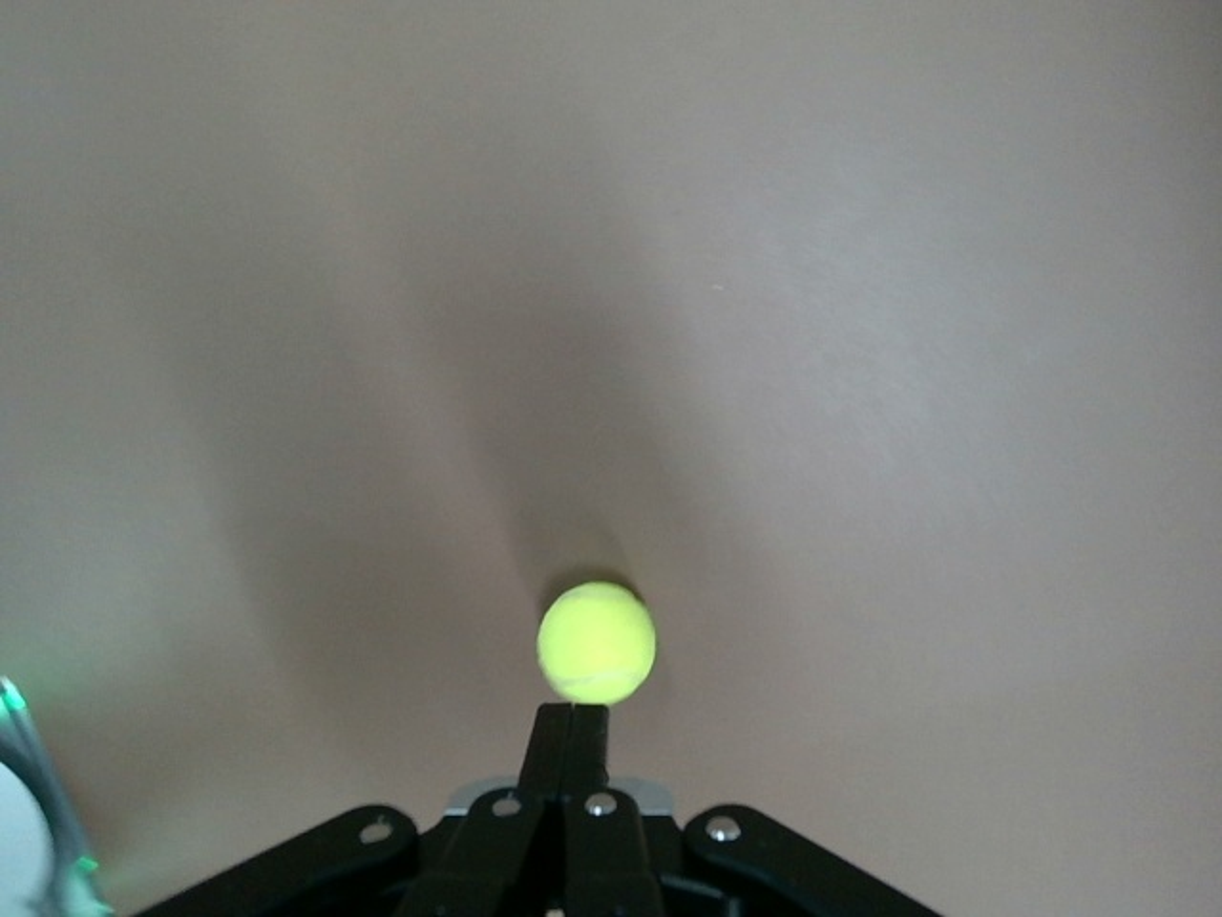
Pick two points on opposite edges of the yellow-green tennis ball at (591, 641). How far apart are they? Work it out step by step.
True span ≈ 6.0 cm
Edge pixels: (539, 637), (655, 648)
Span in the image = √((655 − 539)² + (648 − 637)²) = 117 px
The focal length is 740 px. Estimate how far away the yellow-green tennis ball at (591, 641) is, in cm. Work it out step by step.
Depth = focal length × true span / span in the image = 740 × 6.0 / 117 = 37.9 cm
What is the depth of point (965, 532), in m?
0.381
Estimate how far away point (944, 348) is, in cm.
36.4
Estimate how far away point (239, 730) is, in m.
0.472
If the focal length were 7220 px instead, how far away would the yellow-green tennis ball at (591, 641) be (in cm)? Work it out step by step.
Depth = focal length × true span / span in the image = 7220 × 6.0 / 117 = 370.3 cm
